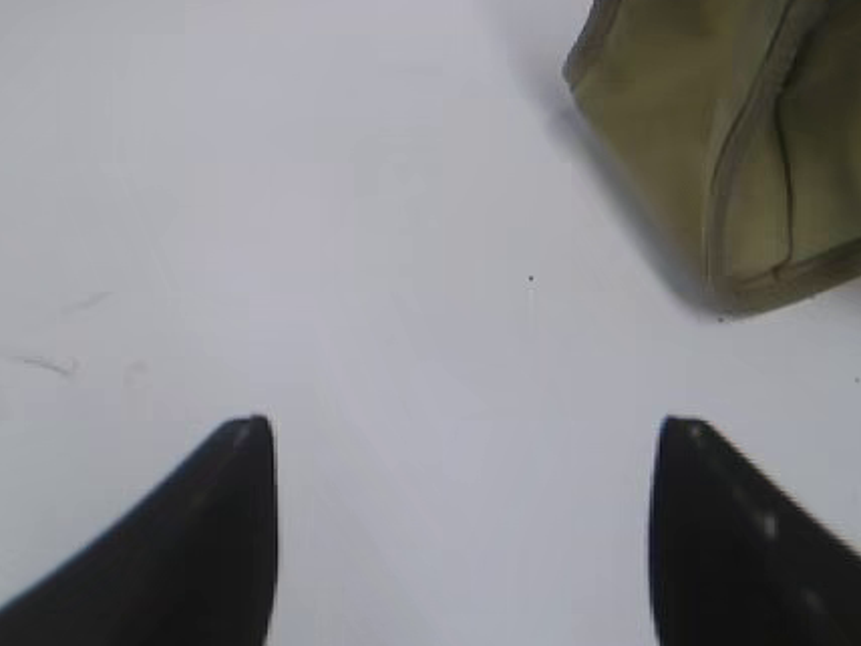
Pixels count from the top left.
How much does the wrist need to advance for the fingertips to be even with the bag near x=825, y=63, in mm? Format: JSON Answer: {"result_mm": 242}
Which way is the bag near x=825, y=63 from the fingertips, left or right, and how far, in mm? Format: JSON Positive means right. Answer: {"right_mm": 128}
